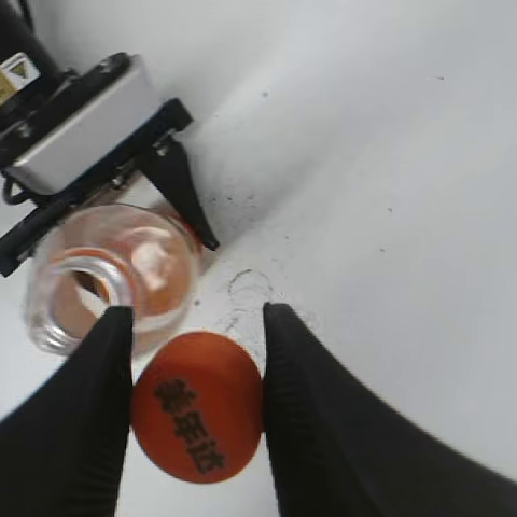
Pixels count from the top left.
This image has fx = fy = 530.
From this photo, how wide is the cap (inches)? Roughly is fine.
1 inch
